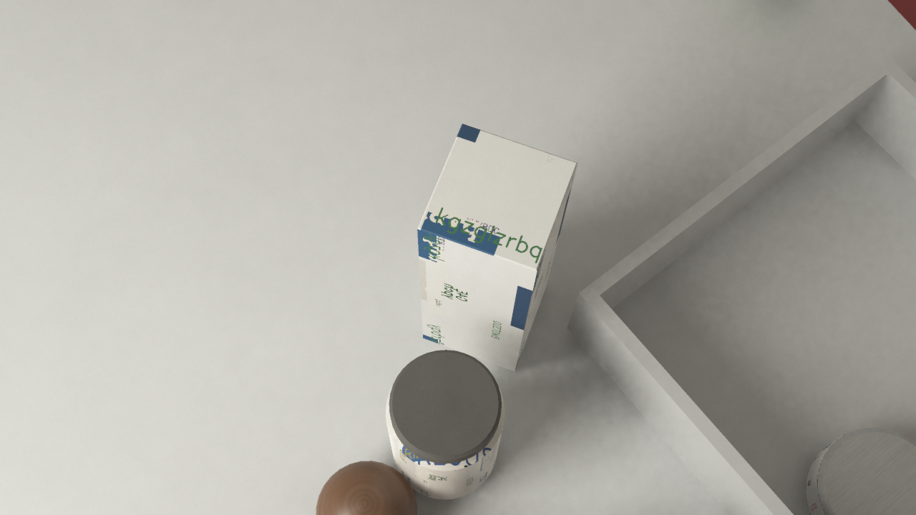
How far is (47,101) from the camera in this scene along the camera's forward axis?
88.1cm

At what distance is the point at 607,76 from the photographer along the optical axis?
0.896 meters

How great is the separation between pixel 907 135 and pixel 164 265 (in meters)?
0.567

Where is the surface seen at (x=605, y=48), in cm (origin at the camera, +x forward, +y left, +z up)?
(90.6, -12.0, 17.1)

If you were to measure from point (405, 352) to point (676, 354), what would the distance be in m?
0.197

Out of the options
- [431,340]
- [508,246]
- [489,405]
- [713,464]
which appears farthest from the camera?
[431,340]

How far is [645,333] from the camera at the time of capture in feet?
2.667

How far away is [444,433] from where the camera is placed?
65.5 cm

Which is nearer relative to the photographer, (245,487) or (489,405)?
(489,405)

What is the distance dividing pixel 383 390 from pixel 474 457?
14.7 cm

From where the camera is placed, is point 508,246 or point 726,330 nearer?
point 508,246

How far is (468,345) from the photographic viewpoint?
2.579ft

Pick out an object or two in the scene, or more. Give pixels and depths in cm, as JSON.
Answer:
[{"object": "box", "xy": [490, 244], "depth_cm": 61.9}]

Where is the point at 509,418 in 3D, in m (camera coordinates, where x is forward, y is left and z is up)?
(0.791, -0.036, -0.115)

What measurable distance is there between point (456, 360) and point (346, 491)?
11.7 cm

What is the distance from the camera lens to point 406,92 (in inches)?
34.96

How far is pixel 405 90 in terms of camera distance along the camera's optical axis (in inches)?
34.99

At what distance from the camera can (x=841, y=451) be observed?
747mm
